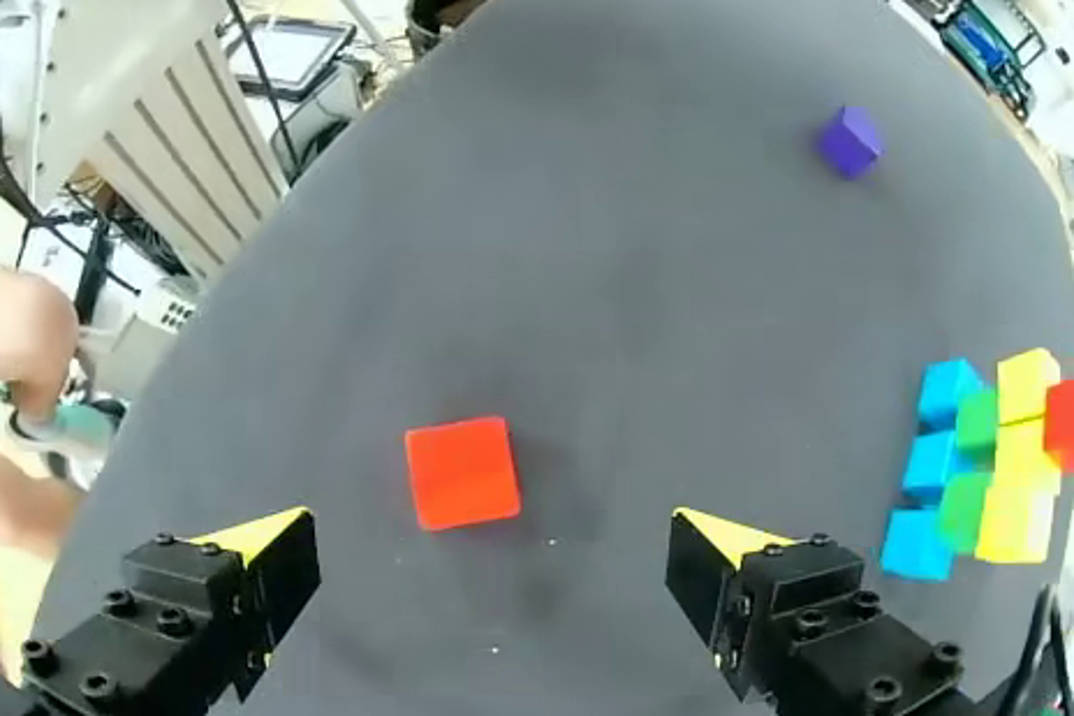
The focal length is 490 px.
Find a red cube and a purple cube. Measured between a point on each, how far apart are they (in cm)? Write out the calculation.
Red cube: at (461, 471), depth ~ 13.5 cm
Purple cube: at (848, 142), depth ~ 21.6 cm
Offset across the image ~ 25.8 cm
Depth offset = 21.6 - 13.5 = 8.1 cm
Distance = sqrt(offset across the image**2 + depth offset**2) = sqrt(25.8**2 + 8.1**2) = 27.0 cm
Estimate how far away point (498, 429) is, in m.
0.14
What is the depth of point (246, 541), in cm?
8.0
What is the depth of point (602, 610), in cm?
15.5
